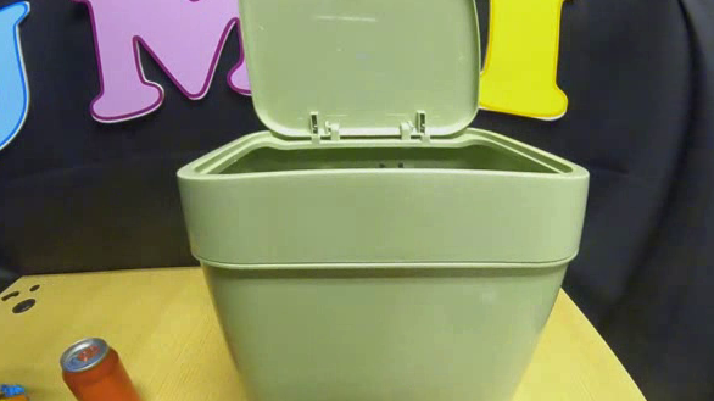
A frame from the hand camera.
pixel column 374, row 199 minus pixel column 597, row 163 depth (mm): -236
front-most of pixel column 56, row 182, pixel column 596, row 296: pixel column 56, row 182
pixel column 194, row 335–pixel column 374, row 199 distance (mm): 268
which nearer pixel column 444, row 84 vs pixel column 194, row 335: pixel column 444, row 84
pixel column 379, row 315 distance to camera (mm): 101
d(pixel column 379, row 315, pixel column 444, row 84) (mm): 137
